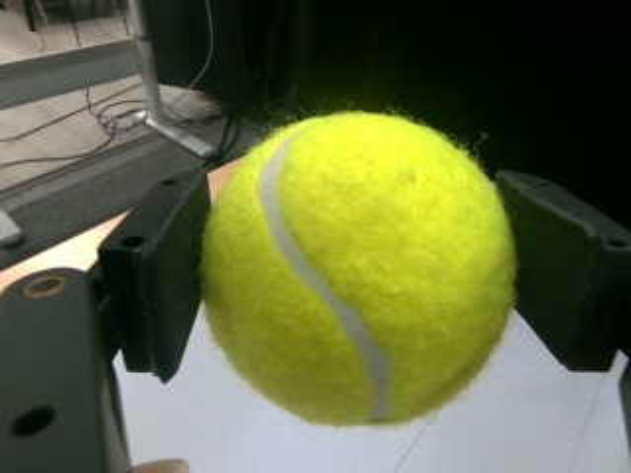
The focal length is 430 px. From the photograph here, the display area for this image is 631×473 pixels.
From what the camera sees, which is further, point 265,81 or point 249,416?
point 265,81

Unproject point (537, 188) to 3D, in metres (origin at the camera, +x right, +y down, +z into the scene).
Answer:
(0.050, -0.011, 0.095)

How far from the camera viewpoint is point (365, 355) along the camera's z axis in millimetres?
77

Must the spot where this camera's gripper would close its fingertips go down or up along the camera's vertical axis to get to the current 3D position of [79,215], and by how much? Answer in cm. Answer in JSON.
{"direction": "up", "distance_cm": 6.8}

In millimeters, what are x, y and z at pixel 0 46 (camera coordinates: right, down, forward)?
(-1959, -1187, 2682)

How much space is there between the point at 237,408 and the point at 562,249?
0.282 metres

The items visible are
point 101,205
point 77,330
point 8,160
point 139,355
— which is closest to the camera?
point 77,330

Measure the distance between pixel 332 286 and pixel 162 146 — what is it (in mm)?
1994

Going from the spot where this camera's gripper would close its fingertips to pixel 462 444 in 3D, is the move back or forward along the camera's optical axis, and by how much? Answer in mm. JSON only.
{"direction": "forward", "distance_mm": 196}

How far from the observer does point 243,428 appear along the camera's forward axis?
0.990 ft

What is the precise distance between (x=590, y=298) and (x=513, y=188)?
32 millimetres

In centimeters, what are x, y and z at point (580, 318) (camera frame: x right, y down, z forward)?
(4.9, 1.5, 7.8)

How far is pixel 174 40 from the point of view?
6.260 feet

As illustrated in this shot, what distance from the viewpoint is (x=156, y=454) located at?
28.4cm

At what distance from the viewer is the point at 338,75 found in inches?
61.03

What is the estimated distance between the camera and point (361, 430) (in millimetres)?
306

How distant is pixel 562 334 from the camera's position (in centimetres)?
8.3

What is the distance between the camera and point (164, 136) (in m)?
1.946

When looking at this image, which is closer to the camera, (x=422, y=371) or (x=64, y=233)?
(x=422, y=371)

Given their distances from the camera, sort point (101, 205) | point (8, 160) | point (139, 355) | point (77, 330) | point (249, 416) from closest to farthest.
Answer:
point (77, 330), point (139, 355), point (249, 416), point (101, 205), point (8, 160)

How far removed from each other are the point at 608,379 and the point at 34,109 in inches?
97.30

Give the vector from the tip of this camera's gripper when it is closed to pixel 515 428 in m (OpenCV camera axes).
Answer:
(0.143, 0.148, 0.207)

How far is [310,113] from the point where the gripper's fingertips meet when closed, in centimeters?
159.2

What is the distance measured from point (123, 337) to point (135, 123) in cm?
217.6

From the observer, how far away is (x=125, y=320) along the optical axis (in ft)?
0.258
